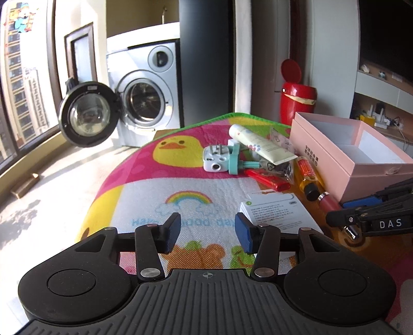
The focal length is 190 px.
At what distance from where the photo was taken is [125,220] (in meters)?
0.207

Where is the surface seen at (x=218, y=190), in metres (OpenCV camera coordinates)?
(0.015, 0.027, 0.254)

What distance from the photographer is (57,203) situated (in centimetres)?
97.9

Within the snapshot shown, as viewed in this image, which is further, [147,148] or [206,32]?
[206,32]

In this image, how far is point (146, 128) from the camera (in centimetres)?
140.9

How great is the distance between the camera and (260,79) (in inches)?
49.74

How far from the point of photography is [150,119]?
1.426 metres

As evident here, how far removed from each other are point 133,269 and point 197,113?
3.996ft

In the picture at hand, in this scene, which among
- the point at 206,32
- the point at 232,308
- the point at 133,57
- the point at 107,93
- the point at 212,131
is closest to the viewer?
the point at 232,308

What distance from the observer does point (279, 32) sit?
3.426 ft

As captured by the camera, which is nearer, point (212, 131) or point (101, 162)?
point (212, 131)

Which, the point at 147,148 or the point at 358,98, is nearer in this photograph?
the point at 147,148

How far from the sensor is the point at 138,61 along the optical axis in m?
1.125

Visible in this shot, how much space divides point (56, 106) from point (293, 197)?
7.370 feet

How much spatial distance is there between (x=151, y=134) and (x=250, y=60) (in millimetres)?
895

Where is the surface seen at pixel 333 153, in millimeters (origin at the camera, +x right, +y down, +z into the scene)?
(175, -22, 225)

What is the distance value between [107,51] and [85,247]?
5.264ft

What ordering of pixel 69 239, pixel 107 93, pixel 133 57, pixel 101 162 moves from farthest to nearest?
1. pixel 101 162
2. pixel 107 93
3. pixel 133 57
4. pixel 69 239

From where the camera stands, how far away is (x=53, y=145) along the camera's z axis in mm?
1454

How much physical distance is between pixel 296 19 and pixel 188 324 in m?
2.017

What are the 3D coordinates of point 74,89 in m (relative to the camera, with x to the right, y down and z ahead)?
(-0.927, -0.562, 1.028)

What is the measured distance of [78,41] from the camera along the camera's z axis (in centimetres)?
117.0

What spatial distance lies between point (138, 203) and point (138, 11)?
1.878 metres
